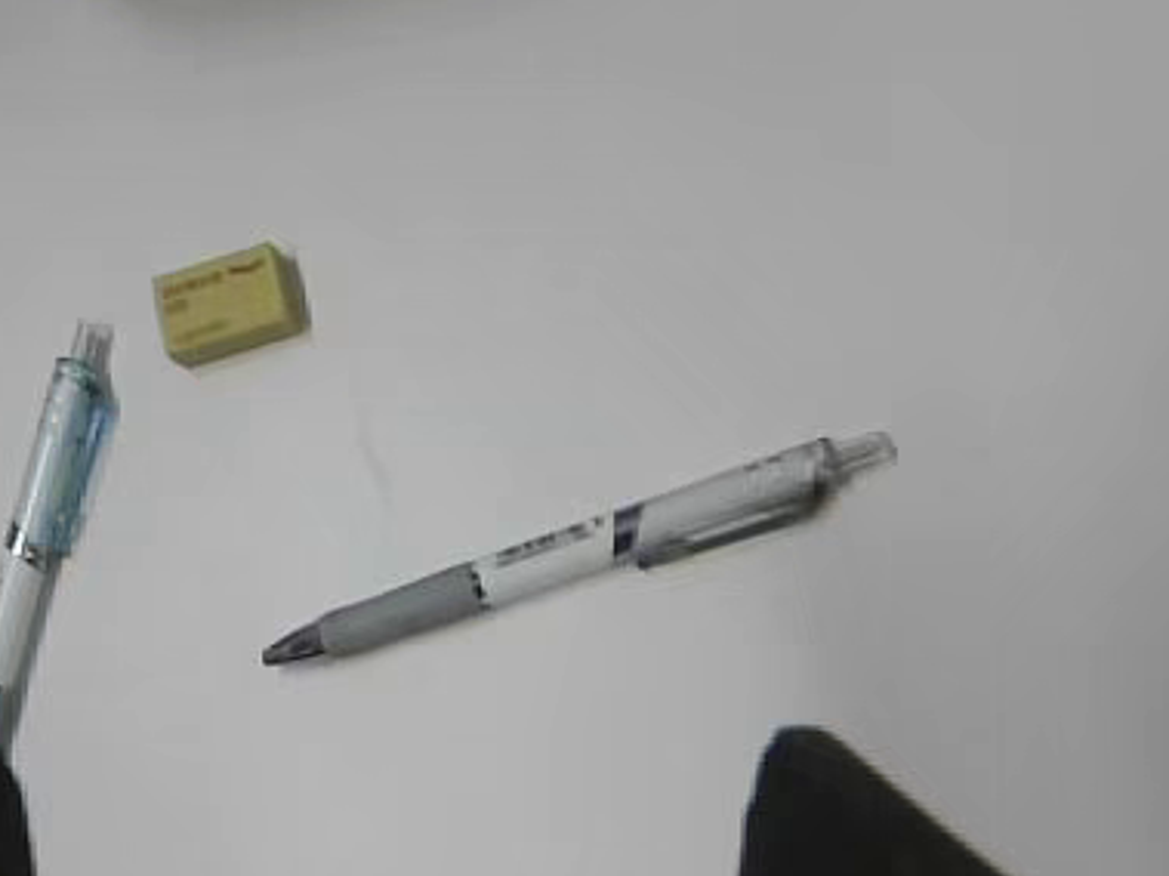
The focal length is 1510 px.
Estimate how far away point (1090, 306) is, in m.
0.325
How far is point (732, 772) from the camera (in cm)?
32.5
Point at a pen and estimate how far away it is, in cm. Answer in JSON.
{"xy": [751, 501], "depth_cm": 32.7}
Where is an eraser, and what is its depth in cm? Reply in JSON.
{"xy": [229, 303], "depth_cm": 36.1}
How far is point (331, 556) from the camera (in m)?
0.355
